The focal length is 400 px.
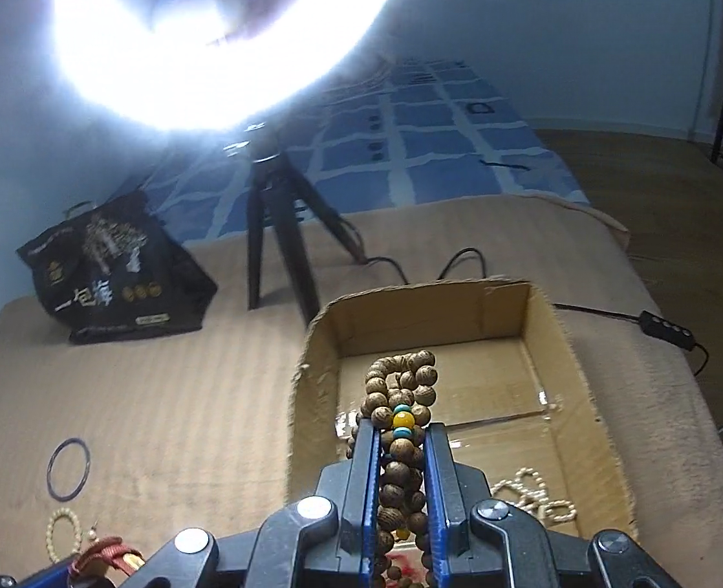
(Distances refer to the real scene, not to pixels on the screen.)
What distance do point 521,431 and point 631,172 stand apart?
4.446 feet

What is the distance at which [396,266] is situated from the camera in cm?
41.0

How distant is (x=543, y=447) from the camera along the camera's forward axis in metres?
0.24

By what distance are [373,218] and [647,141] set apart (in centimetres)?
158.1

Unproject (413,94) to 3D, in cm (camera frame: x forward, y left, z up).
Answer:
(92.5, -12.3, 51.2)

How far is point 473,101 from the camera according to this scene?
0.84m

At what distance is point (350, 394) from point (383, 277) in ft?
0.48

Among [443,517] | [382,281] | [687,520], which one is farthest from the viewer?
[382,281]

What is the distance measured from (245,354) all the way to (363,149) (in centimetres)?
47.4

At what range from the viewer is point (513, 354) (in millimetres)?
301

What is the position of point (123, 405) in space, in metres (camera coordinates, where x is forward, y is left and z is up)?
(0.343, 0.246, -0.107)

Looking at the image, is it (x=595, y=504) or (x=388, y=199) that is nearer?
(x=595, y=504)

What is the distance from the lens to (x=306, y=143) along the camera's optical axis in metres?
0.77

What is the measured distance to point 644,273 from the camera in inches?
31.85

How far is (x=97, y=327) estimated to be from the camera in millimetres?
416

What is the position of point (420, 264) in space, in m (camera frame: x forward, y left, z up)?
(0.410, -0.061, 0.031)

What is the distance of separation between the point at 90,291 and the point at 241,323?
20.3 cm

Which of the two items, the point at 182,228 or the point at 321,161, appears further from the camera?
the point at 321,161

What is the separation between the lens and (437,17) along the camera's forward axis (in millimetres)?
1193

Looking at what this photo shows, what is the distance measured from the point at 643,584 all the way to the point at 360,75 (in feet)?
3.50

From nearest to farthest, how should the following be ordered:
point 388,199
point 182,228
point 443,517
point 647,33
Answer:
point 443,517 < point 388,199 < point 182,228 < point 647,33

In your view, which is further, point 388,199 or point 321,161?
point 321,161

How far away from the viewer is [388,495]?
9.9cm
